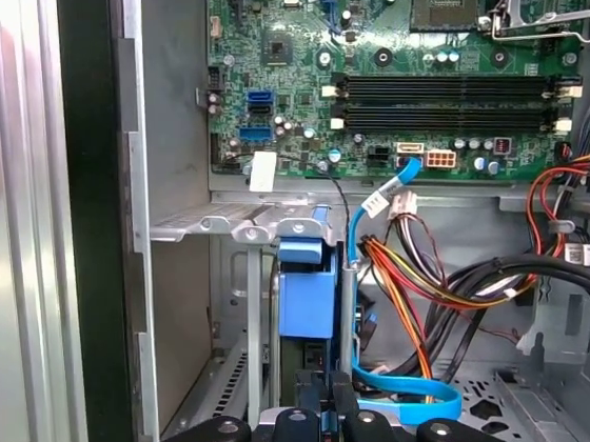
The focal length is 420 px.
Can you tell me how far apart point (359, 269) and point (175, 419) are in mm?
165

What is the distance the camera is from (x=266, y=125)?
11.66 inches

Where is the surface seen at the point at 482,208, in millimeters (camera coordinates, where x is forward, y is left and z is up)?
(303, -136, 9)

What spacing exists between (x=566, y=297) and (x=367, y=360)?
0.146m

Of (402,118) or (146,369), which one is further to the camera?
(402,118)

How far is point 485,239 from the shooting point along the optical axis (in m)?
0.307

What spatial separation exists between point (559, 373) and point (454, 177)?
0.154 metres

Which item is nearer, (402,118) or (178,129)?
(178,129)

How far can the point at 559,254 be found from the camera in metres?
0.269

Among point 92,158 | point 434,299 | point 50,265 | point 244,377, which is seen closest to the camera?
point 92,158

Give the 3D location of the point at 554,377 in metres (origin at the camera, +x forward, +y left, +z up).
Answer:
(0.291, -0.184, -0.111)

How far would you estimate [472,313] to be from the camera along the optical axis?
316 mm

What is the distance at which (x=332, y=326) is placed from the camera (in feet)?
0.548

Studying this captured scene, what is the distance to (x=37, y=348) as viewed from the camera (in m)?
0.363

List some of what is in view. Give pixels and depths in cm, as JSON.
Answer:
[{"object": "motherboard", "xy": [398, 65], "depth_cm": 28.4}, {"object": "disk", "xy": [306, 285], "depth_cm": 16.5}]

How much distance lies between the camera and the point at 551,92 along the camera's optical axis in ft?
0.877

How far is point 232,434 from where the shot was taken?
103 mm

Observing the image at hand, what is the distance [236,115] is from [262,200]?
0.065 m
